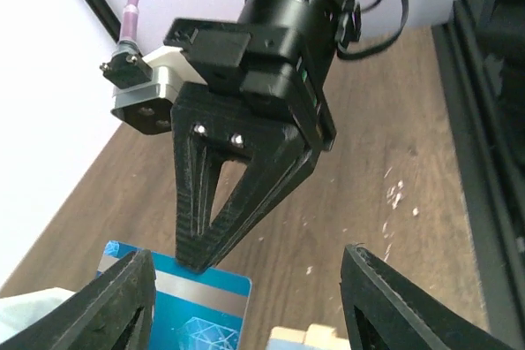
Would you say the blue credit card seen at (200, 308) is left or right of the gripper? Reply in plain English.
In this image, the blue credit card seen at (200, 308) sits on the gripper's left.
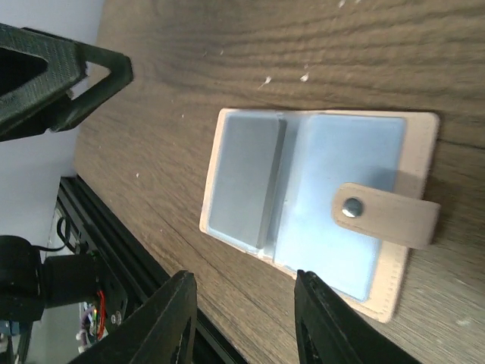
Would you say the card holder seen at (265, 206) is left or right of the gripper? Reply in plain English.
In this image, the card holder seen at (265, 206) sits on the gripper's right.
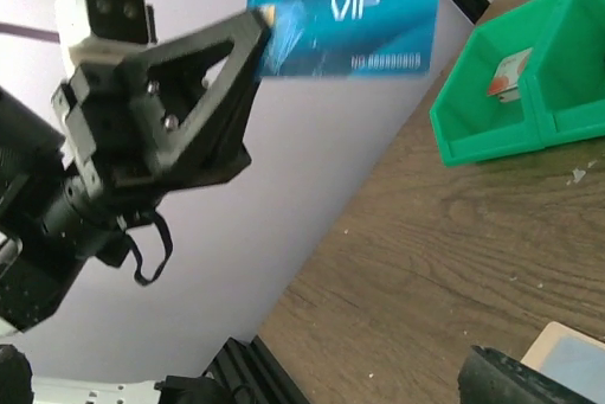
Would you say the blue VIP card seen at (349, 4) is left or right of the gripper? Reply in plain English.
In this image, the blue VIP card seen at (349, 4) sits on the gripper's right.
